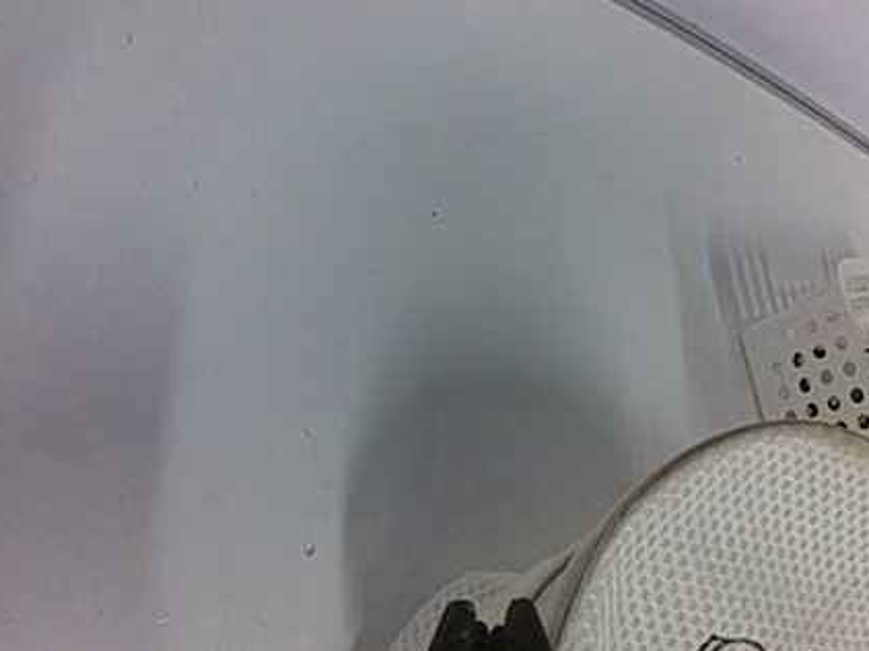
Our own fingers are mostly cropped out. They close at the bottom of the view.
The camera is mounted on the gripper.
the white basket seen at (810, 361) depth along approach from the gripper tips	24.4 centimetres
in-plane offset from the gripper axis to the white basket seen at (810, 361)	17.4 centimetres right / 11.4 centimetres down
